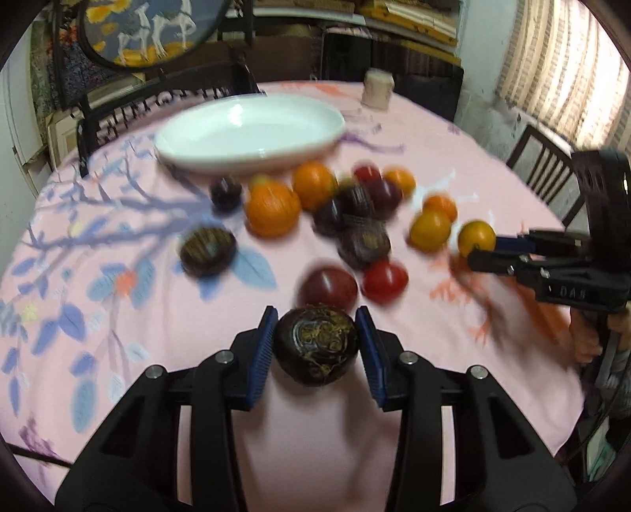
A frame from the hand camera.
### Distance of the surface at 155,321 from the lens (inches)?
about 5.2 in

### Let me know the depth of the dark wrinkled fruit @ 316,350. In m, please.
about 0.092 m

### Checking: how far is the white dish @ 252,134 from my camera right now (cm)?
about 30.3 cm

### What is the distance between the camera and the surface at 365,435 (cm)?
about 10.3 cm

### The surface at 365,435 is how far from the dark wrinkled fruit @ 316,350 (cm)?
about 6.9 cm

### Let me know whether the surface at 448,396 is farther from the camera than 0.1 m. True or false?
false

